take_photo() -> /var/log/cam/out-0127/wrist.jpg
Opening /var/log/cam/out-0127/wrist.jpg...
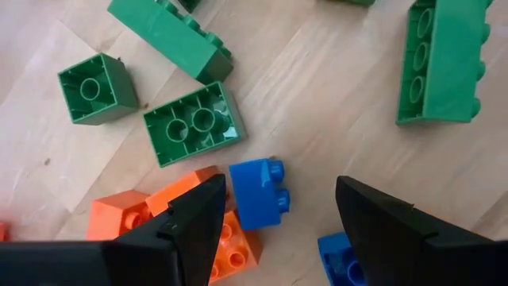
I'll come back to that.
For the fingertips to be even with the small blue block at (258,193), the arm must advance 1.6 cm.
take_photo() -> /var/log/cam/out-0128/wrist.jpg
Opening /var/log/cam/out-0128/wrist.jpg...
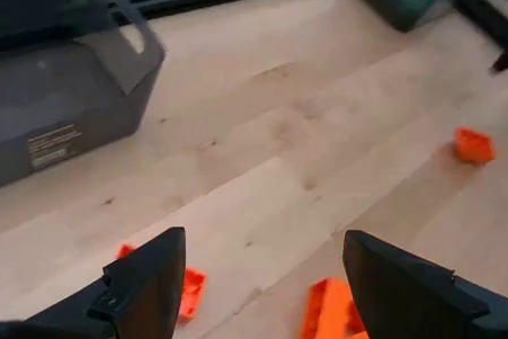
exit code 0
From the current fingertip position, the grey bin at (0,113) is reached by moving 20.2 cm left, 0.9 cm up and 20.7 cm forward.
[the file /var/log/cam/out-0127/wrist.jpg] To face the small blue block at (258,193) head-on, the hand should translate 0.9 cm left and 1.1 cm down.
